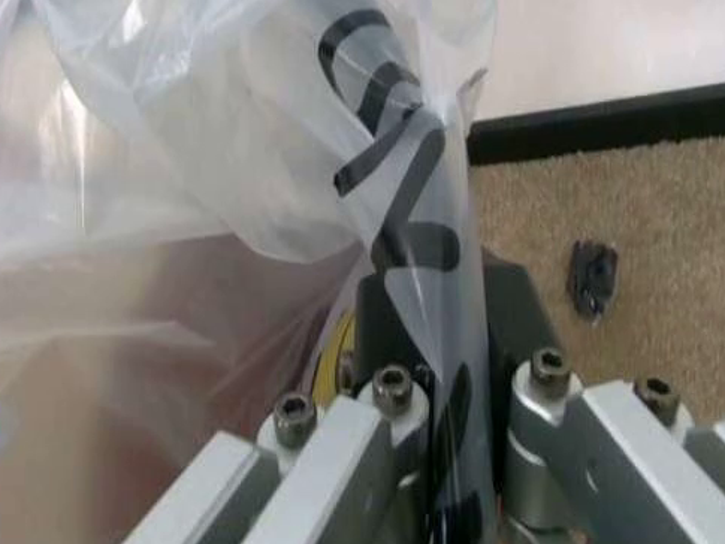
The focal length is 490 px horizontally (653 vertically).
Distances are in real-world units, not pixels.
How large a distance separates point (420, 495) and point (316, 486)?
2.9 centimetres

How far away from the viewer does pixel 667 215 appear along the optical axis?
1.468 feet

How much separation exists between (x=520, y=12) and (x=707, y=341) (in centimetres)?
26.3

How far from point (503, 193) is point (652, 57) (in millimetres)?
173

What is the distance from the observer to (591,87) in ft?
1.476

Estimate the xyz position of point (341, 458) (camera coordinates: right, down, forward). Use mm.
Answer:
(-3, 20, 72)

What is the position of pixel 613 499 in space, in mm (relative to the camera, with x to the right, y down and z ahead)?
(38, 26, 72)

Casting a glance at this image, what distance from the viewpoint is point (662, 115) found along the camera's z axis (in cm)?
44.8

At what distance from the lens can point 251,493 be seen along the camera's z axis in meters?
0.074

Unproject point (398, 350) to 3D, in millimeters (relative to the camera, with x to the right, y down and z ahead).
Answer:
(7, 12, 100)

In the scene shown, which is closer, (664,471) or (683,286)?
(664,471)

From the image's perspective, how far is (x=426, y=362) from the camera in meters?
0.097

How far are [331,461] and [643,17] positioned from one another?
1.418 feet

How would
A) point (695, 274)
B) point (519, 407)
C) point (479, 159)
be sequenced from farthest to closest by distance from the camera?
point (479, 159) → point (695, 274) → point (519, 407)

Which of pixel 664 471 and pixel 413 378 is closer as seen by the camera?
pixel 664 471

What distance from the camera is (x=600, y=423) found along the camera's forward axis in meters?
0.075

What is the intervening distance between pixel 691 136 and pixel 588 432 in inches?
19.09

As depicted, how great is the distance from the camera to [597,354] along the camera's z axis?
0.436 meters

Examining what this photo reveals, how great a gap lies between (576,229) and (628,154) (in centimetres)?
7.9

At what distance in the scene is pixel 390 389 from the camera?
8.7 centimetres

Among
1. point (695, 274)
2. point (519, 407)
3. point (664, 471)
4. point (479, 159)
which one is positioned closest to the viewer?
point (664, 471)

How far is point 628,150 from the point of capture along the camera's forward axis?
48.2 cm
